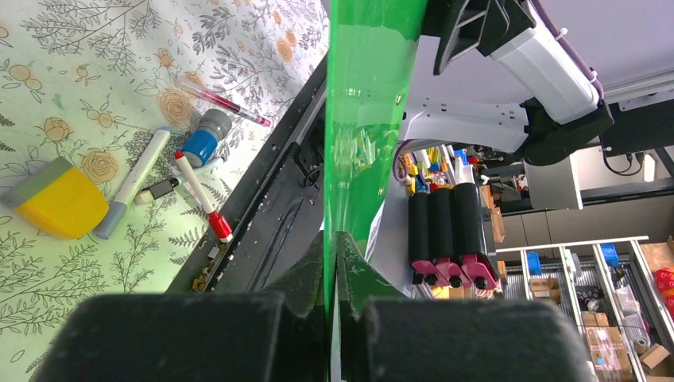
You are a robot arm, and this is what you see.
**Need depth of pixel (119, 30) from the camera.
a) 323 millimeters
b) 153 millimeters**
a)

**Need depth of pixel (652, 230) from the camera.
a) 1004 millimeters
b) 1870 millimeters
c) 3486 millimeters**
c)

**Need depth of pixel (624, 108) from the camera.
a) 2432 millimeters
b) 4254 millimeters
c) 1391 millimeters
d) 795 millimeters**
d)

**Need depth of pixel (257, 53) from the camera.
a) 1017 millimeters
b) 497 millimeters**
b)

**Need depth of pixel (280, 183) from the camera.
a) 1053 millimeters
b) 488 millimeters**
b)

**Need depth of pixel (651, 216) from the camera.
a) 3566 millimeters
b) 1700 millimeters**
a)

